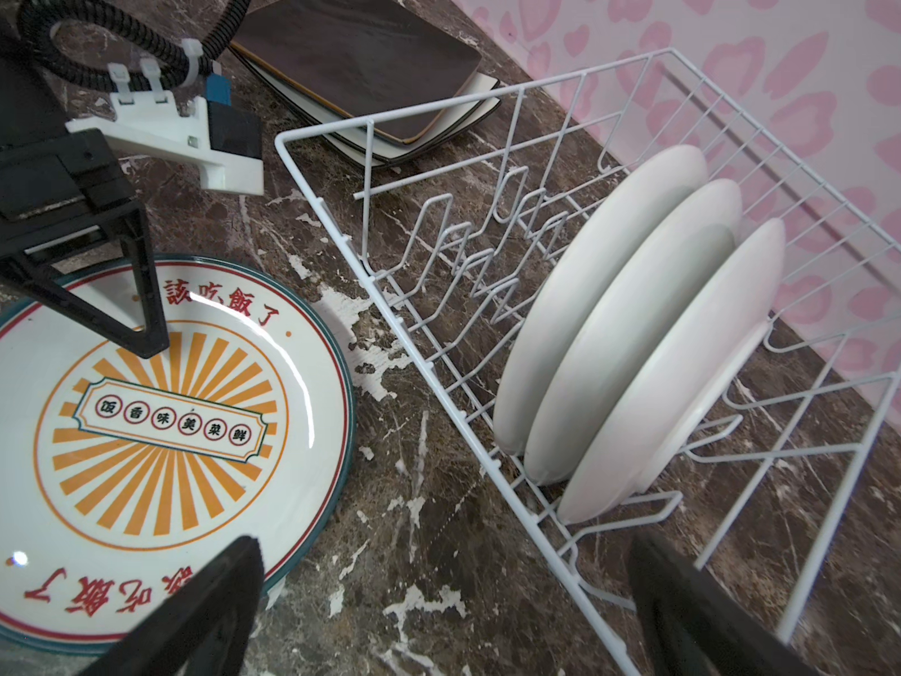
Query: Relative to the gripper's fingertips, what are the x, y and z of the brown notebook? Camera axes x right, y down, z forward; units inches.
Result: (-3.5, -12.8, 11.5)
